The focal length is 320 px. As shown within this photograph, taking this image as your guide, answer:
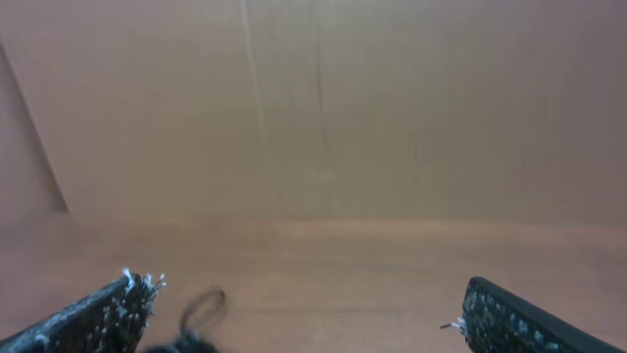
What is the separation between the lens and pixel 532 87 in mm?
525

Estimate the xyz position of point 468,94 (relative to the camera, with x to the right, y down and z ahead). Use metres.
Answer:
(0.277, -0.141, 0.555)

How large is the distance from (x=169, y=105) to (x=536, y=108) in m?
0.732

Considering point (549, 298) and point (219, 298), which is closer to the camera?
point (549, 298)

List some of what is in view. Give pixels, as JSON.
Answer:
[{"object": "cables", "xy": [203, 309]}]

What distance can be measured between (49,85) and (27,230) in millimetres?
415

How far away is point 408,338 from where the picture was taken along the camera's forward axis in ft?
1.287

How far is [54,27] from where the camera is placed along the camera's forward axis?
28.98 inches

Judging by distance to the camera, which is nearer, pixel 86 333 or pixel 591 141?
pixel 86 333

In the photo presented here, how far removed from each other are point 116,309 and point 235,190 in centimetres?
69.2

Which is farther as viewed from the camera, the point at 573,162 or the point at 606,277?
the point at 573,162

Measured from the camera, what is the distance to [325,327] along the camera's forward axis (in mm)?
426

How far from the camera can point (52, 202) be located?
960 mm

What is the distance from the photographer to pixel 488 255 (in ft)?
1.708

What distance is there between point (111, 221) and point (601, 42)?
3.669 feet

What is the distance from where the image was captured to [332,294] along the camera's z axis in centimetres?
48.4

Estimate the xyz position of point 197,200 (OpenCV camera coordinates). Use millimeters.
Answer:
(-285, 64, 799)

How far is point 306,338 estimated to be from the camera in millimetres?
413
